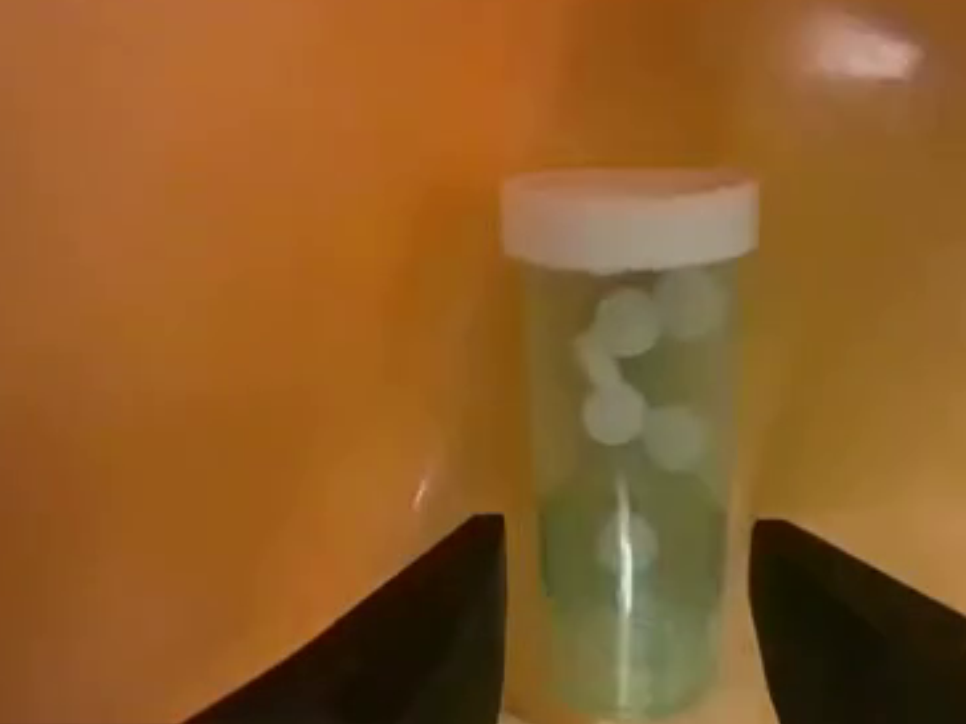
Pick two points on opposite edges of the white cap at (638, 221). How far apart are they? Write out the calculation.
Actual size ~ 2.7 cm
Opposite edges: (502, 221), (755, 221)
Size in the image = 755 - 502 = 253 px
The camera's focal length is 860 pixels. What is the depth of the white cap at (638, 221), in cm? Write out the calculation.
Distance from the camera = focal length * actual size / size in the image = 860 * 2.7 / 253 = 9.2 cm
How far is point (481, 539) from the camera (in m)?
0.097
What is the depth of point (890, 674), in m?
0.071
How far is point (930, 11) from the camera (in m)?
0.098
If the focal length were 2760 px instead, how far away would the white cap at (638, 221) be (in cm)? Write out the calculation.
Distance from the camera = focal length * actual size / size in the image = 2760 * 2.7 / 253 = 29.5 cm
